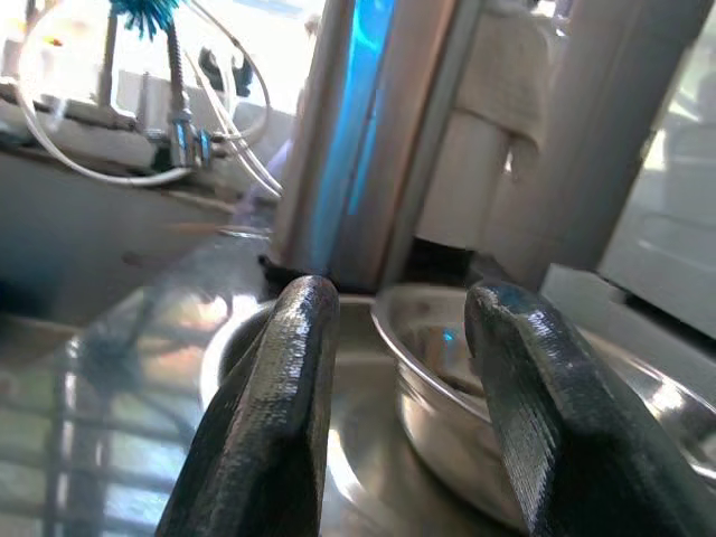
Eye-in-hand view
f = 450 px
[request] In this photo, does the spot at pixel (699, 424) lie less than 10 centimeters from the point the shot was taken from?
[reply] nope
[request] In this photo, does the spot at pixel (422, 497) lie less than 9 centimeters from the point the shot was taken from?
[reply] nope
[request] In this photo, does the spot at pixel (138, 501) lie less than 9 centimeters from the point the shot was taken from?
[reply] nope
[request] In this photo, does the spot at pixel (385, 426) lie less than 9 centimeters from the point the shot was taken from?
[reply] nope
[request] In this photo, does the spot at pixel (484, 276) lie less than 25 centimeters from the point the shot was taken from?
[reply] nope
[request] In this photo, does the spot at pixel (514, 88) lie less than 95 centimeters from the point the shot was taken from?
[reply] yep
